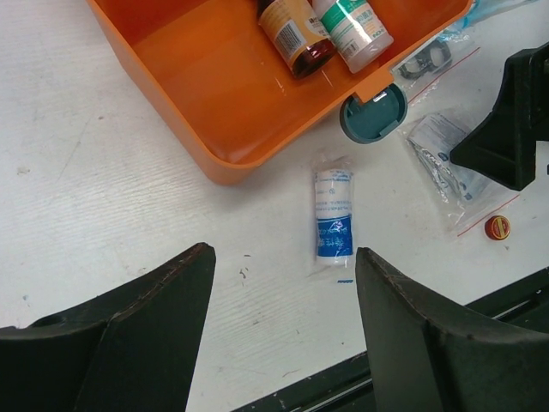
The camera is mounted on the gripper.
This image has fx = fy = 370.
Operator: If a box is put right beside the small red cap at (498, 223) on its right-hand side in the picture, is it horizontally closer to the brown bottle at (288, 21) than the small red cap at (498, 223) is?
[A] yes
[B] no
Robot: [B] no
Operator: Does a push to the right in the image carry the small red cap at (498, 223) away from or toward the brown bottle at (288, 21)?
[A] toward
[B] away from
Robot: [B] away from
